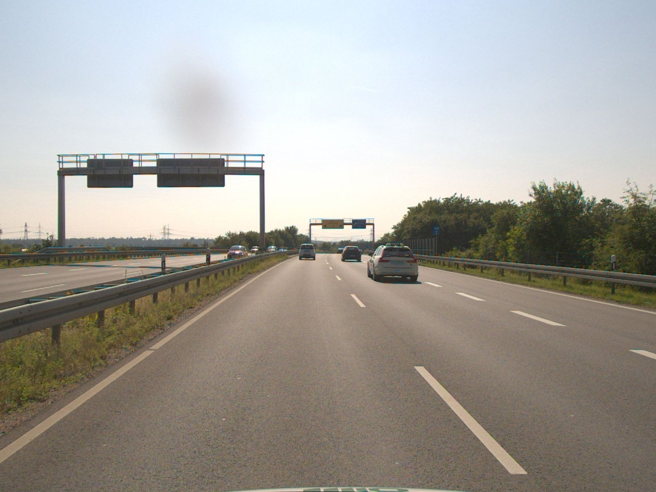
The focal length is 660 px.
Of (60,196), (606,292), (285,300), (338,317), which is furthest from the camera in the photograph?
(60,196)

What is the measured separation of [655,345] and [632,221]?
1453 cm

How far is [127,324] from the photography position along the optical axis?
11.4m

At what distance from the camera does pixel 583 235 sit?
31539 millimetres

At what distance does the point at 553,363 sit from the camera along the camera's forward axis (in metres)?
8.98

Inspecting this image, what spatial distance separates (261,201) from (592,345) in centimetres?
4151

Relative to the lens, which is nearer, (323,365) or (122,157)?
(323,365)

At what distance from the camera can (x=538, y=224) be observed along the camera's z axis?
34.4 metres

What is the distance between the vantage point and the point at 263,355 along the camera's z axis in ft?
30.3

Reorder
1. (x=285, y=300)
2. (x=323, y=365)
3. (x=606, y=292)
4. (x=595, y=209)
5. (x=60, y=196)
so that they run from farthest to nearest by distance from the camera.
(x=60, y=196) > (x=595, y=209) > (x=606, y=292) > (x=285, y=300) > (x=323, y=365)

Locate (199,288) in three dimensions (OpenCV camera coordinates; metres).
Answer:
(-3.91, 1.23, 20.13)

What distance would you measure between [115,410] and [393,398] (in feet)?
8.83

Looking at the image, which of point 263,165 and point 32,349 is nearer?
point 32,349

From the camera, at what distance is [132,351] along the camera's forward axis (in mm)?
9392

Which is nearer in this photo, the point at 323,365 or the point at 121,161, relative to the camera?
the point at 323,365

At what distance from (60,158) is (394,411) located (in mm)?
49533

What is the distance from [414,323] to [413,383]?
5819 millimetres

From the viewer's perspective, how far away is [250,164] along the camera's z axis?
51288 mm

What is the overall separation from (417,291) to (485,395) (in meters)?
15.8

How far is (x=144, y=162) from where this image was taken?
50971 mm

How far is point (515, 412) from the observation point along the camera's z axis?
633 centimetres

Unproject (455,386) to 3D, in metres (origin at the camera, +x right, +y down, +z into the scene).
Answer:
(1.41, 1.49, 7.38)

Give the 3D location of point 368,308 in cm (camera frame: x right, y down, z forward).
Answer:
(97, 145, 1607)
